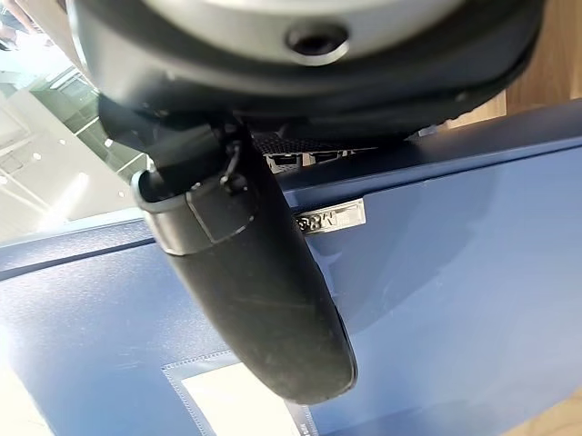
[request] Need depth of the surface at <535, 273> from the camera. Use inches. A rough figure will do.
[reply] It's roughly 5 in from the lens.
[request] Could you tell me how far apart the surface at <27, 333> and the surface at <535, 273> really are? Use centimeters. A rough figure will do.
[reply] That's roughly 24 cm.
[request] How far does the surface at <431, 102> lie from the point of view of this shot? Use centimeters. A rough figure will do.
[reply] The depth is 6 cm.
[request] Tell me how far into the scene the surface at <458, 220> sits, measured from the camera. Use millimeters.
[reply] Approximately 107 mm.
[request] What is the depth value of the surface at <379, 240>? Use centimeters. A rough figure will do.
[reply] It's 11 cm away.
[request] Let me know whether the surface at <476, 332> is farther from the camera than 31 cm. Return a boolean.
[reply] false
